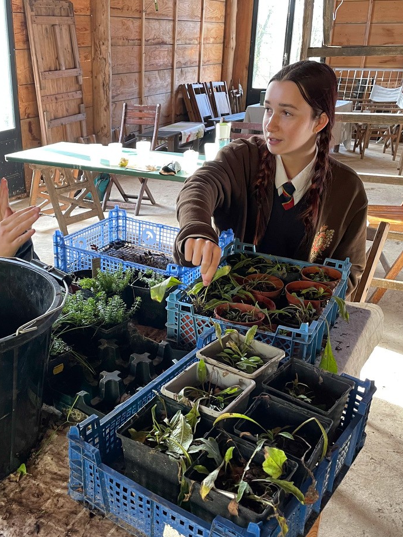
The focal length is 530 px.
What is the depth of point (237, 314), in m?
1.374
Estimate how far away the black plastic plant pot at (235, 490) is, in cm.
82.9
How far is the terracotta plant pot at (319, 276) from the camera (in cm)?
160.9
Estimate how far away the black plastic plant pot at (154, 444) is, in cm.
90.2
